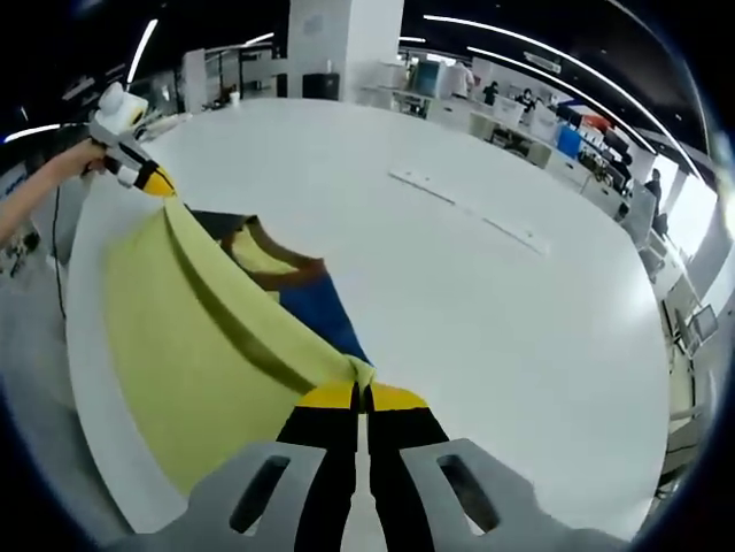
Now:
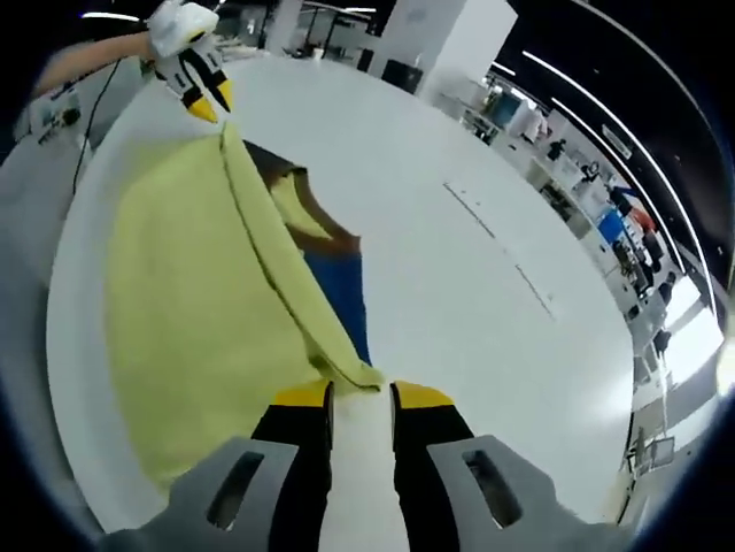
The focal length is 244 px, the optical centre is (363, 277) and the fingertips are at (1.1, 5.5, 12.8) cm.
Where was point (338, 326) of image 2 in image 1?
[324, 346]
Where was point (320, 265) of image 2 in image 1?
[295, 297]
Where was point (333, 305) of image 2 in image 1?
[316, 329]
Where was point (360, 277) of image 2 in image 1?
[335, 294]
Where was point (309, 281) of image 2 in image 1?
[284, 318]
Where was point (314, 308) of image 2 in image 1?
[295, 341]
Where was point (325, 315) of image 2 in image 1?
[309, 342]
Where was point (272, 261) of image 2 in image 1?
[244, 314]
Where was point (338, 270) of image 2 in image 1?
[312, 296]
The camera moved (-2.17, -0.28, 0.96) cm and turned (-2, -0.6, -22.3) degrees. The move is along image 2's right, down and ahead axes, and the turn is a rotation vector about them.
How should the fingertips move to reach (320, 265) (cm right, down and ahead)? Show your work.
Match in image 1: (295, 297)
Lens distortion: too large to triangulate
Depth by eye ~ 19.4 cm
Right of the camera = (x - centre x) * depth / focal length = (320 - 363) * 19.4 / 244 = -3.4 cm
Down from the camera = (y - centre y) * depth / focal length = (265 - 277) * 19.4 / 244 = -1.0 cm
Offset = (right, down, depth) - fingertips = (-3.4, -1.0, 19.4) - (1.1, 5.5, 12.8) = (-4.5, -6.5, 6.6) cm
Between the fingers? no
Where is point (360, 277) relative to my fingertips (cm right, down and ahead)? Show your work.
Match in image 1: (335, 294)
Lens distortion: small
Corrected for the turn = (335, 294) rotated by (2, 0.6, 22.3) degrees = (335, 274)
Parallax in x = 335 - 360 = -25 px
Pixels from centre = 335 - 363 = -28 px
Depth = (focal length * move right - pixels from centre * move ahead) / parallax = (244 * (-2.17) - (-28) * 0.96) / (-25) = (-529.48 - (-26.88)) / (-25) = -502.6 / (-25) = 20.1 cm
Right of the camera = (x - centre x) * depth / focal length = (360 - 363) * 20.1 / 244 = -0.2 cm
Down from the camera = (y - centre y) * depth / focal length = (277 - 277) * 20.1 / 244 = 0.0 cm
Offset = (right, down, depth) - fingertips = (-0.2, 0.0, 20.1) - (1.1, 5.5, 12.8) = (-1.3, -5.5, 7.3) cm
Between the fingers? no
